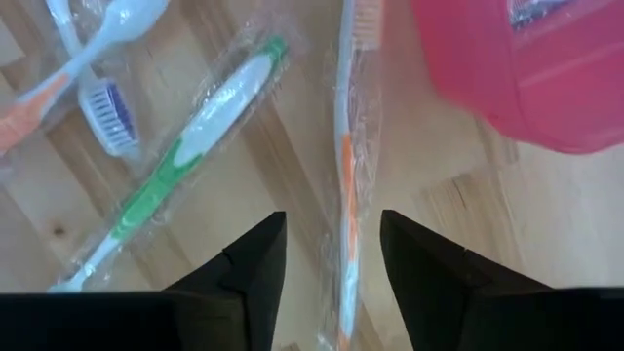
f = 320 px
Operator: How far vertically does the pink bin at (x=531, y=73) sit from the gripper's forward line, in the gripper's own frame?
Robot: up: 5 centimetres
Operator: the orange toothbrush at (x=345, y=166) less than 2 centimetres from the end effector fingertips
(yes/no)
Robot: no
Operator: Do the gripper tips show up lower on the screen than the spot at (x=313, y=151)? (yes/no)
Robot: yes
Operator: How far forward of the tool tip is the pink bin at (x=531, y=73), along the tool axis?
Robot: 5 centimetres
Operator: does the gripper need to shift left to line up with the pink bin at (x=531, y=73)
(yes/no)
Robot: no
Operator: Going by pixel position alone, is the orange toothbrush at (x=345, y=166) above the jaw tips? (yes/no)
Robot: yes
